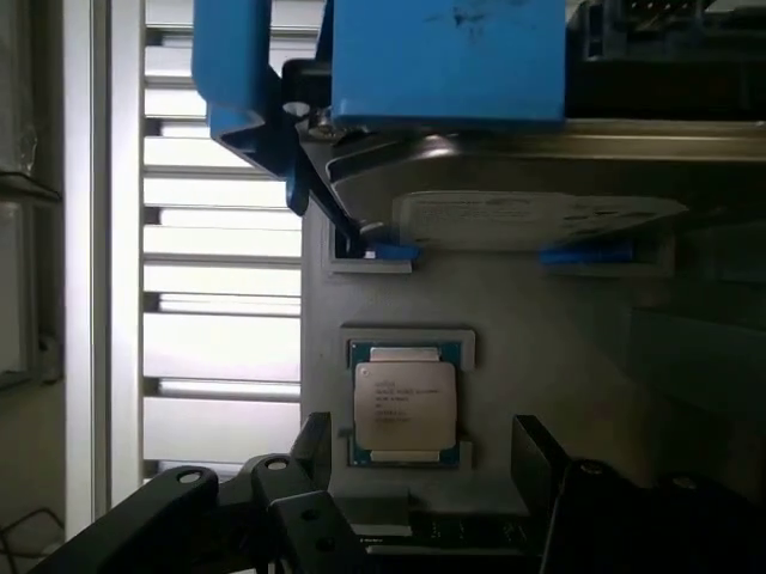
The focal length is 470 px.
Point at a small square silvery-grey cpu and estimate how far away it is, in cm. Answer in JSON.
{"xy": [405, 401], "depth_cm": 19.6}
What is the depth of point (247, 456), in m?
0.220
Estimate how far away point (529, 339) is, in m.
0.207
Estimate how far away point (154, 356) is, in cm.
21.9
